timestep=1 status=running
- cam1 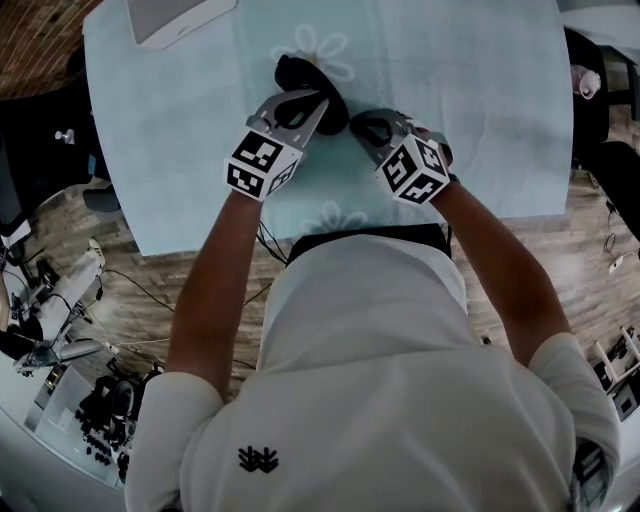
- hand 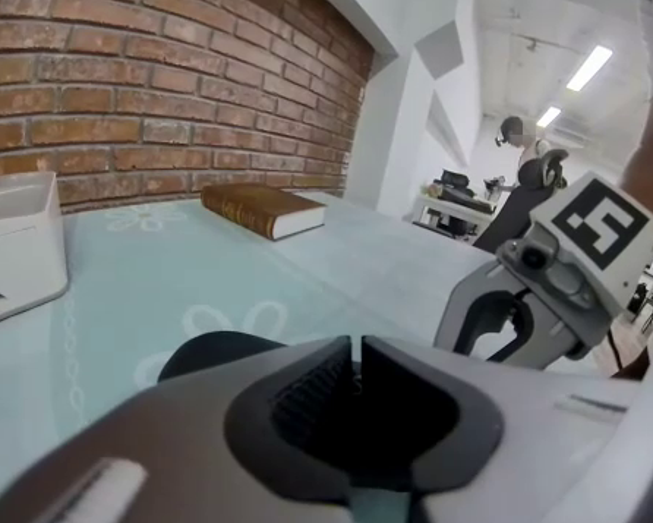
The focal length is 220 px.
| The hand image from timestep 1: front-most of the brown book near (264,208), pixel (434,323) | Pixel (434,323) |
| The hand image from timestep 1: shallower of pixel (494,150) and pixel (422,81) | Pixel (422,81) |
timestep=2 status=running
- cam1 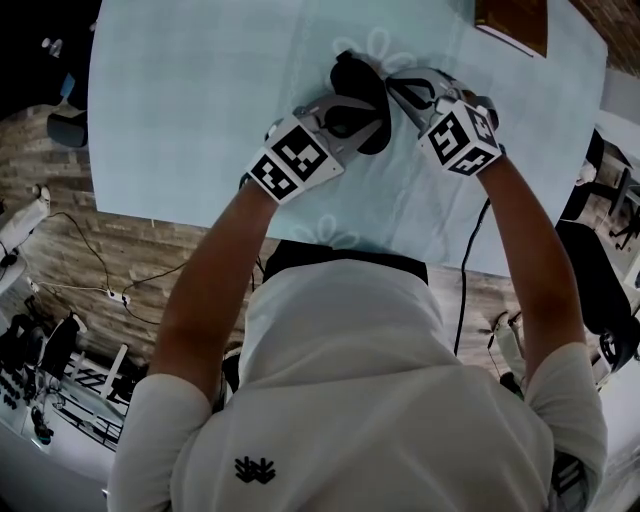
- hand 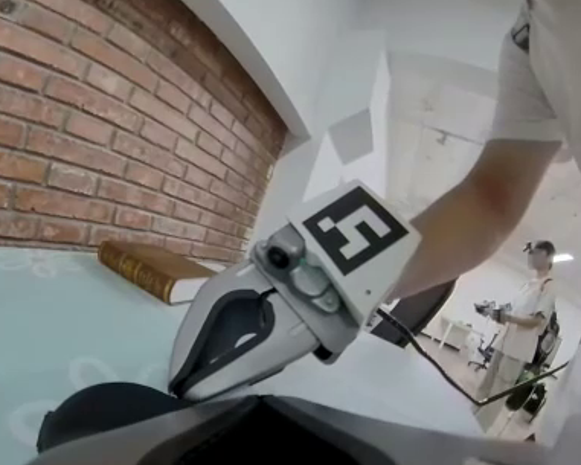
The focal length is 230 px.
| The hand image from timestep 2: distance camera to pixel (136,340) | 187 millimetres |
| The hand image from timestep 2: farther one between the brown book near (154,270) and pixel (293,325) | The brown book near (154,270) |
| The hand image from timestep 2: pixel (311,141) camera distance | 1071 millimetres |
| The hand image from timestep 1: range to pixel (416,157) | 1073 millimetres |
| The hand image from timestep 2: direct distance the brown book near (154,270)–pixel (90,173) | 326 millimetres |
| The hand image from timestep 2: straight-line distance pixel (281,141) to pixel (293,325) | 1086 millimetres |
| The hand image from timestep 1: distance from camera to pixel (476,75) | 2009 millimetres |
